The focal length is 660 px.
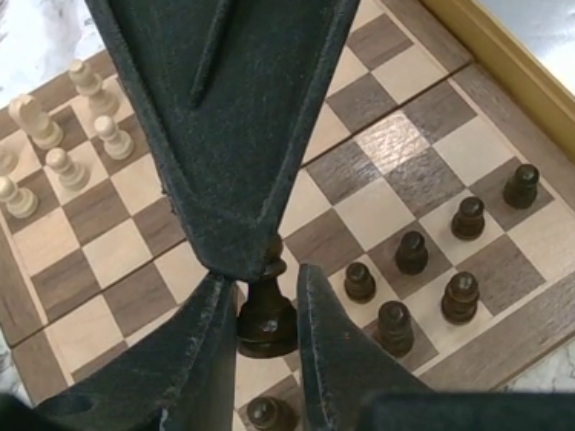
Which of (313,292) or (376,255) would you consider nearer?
(313,292)

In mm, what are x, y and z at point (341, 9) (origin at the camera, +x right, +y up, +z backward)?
(10, 38, -121)

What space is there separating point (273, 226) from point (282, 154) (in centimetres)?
1.4

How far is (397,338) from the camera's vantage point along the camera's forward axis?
0.295 meters

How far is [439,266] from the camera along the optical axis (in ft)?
1.048

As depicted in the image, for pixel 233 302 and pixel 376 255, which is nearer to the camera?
pixel 233 302

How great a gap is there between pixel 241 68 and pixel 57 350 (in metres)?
0.251

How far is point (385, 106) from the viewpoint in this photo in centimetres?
35.8

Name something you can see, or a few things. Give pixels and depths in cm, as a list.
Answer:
- board (442, 151): 34.3 cm

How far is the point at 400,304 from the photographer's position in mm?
292

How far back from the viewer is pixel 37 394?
1.070 ft

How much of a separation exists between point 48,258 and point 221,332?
27.6 centimetres

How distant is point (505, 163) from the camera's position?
0.334 m

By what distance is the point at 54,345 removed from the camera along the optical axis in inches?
13.17

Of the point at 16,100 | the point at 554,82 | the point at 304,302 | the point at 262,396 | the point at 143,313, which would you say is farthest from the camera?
the point at 16,100

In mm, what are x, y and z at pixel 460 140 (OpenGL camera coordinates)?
(90, 39, -343)

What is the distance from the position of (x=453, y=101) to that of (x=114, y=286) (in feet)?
0.664

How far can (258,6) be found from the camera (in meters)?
0.126
